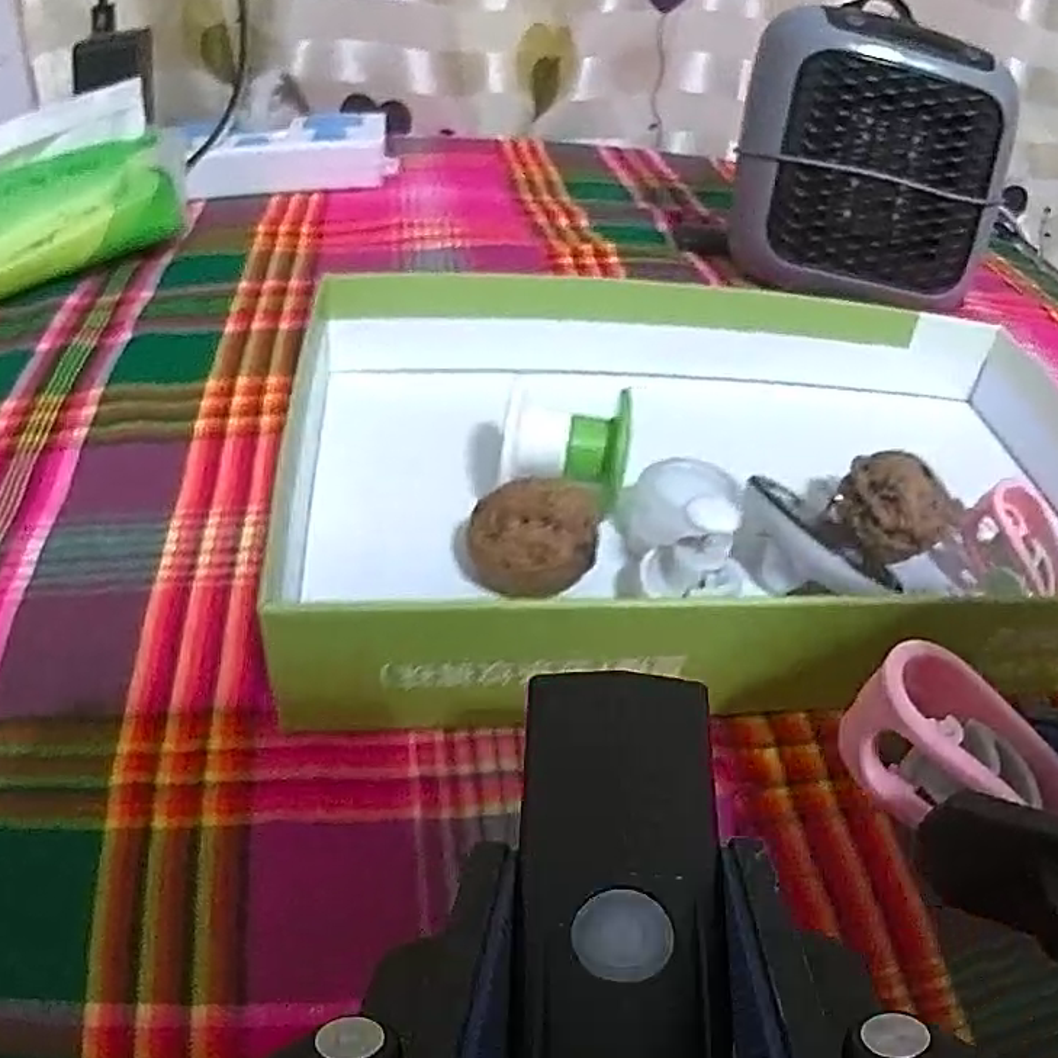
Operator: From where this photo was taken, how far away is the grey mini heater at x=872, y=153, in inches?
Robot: 12.7
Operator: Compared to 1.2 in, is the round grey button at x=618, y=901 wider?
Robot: No.
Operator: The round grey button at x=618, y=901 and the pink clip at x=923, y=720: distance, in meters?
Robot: 0.053
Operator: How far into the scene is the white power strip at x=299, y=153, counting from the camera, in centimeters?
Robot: 38.6
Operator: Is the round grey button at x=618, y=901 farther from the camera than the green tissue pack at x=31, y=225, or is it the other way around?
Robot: green tissue pack
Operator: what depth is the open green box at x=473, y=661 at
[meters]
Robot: 0.164
